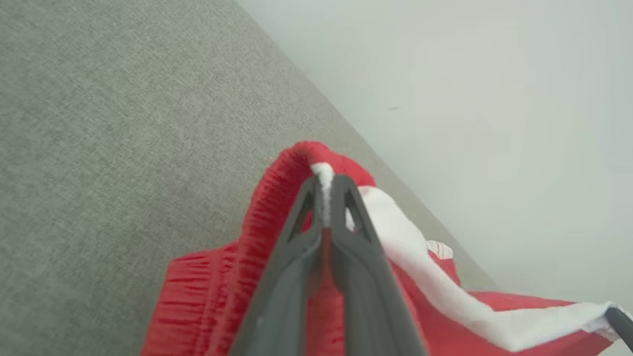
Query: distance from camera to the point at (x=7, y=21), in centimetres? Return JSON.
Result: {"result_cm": 14.1}
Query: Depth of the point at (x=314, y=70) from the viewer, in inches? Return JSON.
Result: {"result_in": 19.8}
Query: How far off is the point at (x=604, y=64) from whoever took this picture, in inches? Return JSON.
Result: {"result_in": 17.9}
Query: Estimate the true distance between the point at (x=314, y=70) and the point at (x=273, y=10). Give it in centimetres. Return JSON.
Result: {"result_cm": 9.4}
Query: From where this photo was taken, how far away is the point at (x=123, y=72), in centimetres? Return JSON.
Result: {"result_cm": 17.5}
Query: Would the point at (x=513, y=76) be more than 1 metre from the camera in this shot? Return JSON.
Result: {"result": false}
